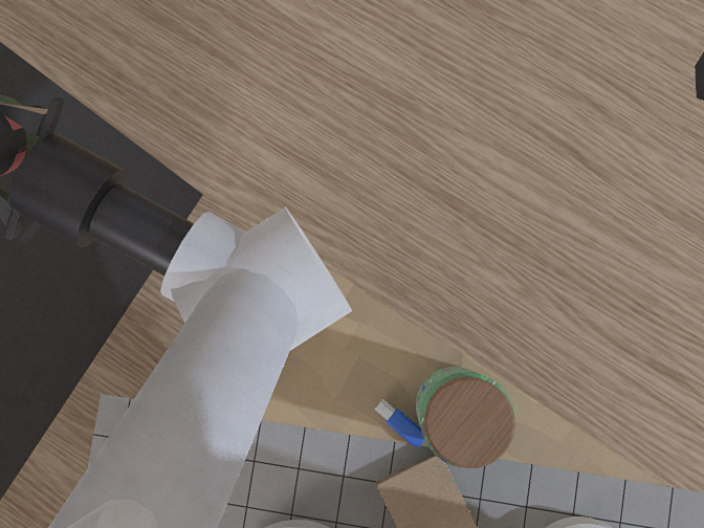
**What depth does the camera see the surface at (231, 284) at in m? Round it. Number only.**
0.57

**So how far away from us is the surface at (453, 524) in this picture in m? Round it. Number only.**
0.68

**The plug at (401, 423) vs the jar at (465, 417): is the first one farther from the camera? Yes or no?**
yes

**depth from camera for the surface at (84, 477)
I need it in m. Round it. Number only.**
0.41

